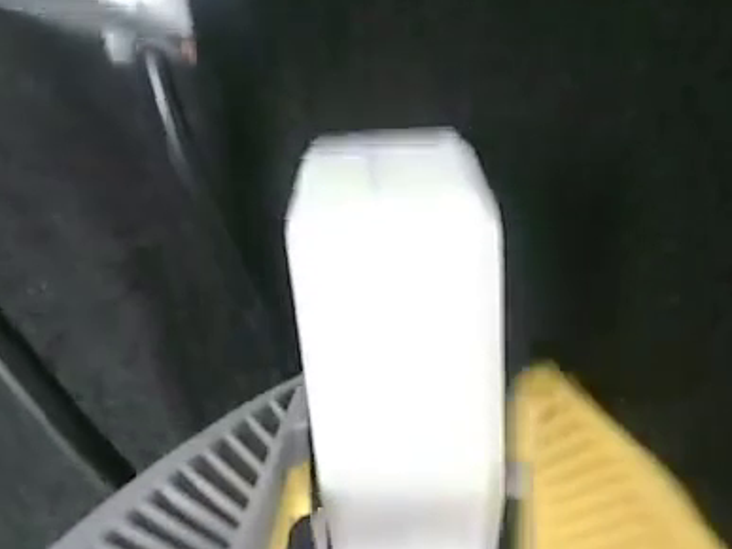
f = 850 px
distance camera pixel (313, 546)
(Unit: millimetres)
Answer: 132 mm
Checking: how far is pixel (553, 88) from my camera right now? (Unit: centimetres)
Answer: 10.9 cm
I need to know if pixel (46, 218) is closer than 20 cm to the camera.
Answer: Yes
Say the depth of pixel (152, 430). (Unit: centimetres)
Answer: 12.8 cm
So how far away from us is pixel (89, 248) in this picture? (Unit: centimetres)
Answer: 12.0 cm
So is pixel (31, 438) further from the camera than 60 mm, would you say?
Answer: Yes
